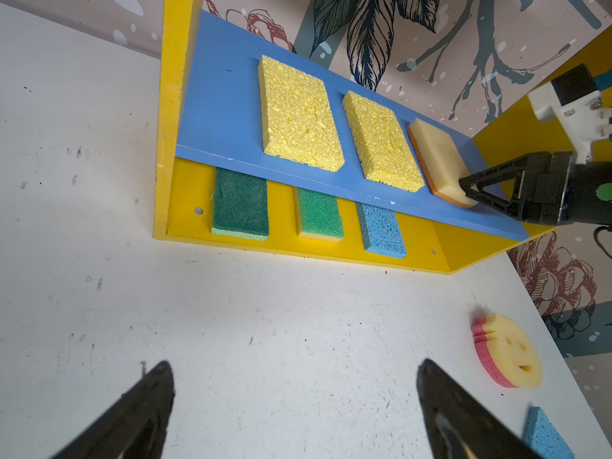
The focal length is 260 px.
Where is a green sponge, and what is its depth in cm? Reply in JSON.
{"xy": [240, 192], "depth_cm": 33.5}
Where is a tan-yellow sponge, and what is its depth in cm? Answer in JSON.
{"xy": [299, 128], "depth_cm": 23.5}
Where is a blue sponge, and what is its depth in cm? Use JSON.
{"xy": [381, 235], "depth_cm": 42.3}
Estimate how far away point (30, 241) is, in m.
0.240
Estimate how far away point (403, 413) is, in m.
0.323
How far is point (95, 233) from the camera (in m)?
0.268
